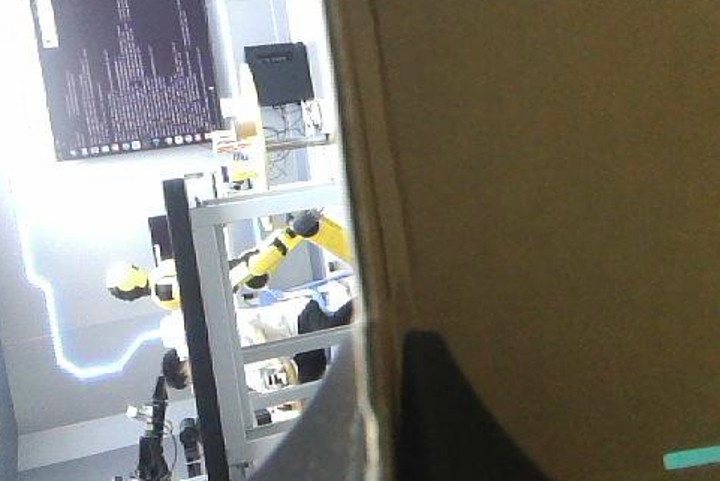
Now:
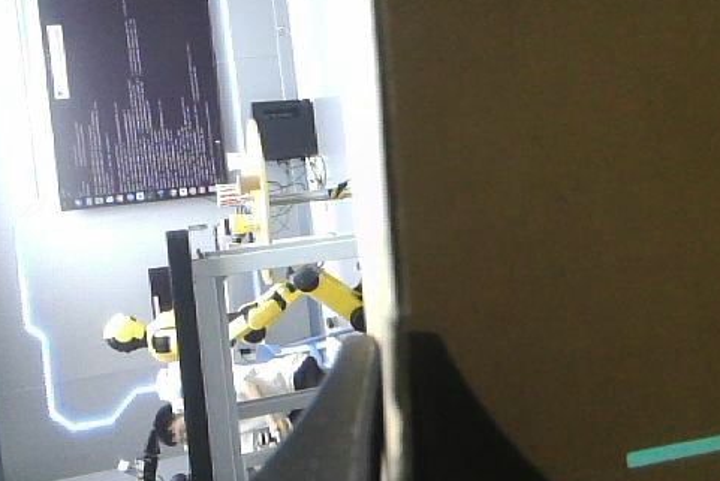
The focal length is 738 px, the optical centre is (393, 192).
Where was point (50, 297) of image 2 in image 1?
[50, 247]
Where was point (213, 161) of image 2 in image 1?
[207, 107]
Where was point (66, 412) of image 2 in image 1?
[74, 359]
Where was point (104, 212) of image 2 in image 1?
[100, 161]
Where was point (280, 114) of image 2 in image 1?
[274, 58]
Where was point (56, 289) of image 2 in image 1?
[56, 240]
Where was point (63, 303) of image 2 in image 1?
[64, 253]
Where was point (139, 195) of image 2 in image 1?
[135, 144]
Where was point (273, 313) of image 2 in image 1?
[274, 259]
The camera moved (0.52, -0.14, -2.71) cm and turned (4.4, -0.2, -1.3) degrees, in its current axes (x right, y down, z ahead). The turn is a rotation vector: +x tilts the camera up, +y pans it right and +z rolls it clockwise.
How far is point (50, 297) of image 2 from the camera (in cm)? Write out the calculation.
In image 1: (50, 247)
Lens distortion: small
Without the rotation = (50, 247) rotated by (-4.4, 0.2, 1.3) degrees = (48, 296)
Parallax in x = 48 - 50 = -2 px, too small to triangulate
Depth by eye ~ 460.8 cm
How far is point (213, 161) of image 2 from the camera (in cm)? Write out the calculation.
In image 1: (207, 107)
Lens distortion: small
Without the rotation = (207, 107) rotated by (-4.4, 0.2, 1.3) degrees = (212, 160)
Parallax in x = 212 - 213 = -1 px, too small to triangulate
Depth by eye ~ 475.4 cm
